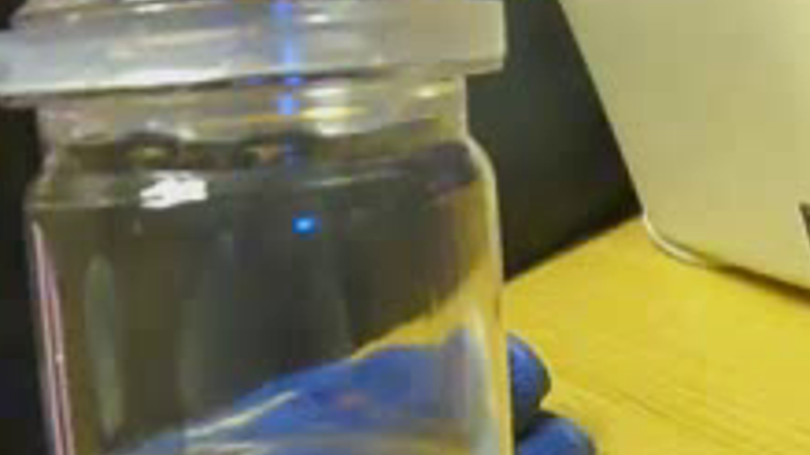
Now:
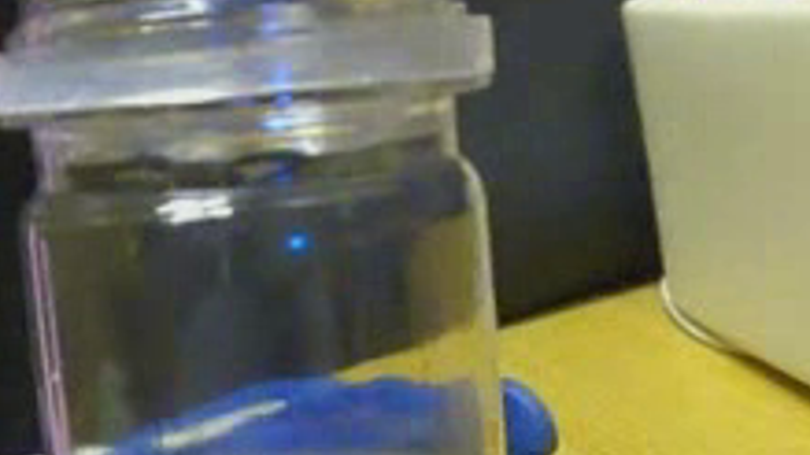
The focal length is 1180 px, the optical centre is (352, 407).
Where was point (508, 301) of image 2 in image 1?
[513, 261]
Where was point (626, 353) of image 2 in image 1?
[617, 285]
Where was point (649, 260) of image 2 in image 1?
[624, 195]
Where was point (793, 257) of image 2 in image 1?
[747, 163]
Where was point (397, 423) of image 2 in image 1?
moved
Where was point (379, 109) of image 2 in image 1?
moved
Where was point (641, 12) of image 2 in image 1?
out of view
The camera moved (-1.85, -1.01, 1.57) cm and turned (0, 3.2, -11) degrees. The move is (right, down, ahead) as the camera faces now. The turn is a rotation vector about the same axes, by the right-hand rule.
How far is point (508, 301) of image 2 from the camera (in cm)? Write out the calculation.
Match in image 1: (513, 261)
Lens distortion: too large to triangulate
Depth ≈ 54.9 cm
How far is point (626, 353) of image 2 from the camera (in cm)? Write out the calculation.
Match in image 1: (617, 285)
Lens distortion: too large to triangulate
Depth ≈ 49.1 cm
